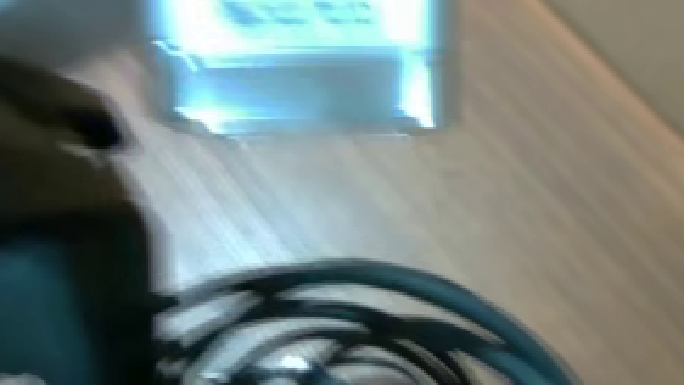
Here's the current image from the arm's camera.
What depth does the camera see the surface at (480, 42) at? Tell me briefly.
49.5cm from the camera.

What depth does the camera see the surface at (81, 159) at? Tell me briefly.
14.5cm from the camera.

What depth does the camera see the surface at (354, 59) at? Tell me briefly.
11.4cm from the camera.

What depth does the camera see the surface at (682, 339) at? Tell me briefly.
35.3cm from the camera.

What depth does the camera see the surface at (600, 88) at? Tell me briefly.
46.8cm from the camera.

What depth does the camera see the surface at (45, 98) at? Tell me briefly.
14.1cm from the camera.

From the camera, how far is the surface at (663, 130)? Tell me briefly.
Roughly 44.6cm from the viewpoint.

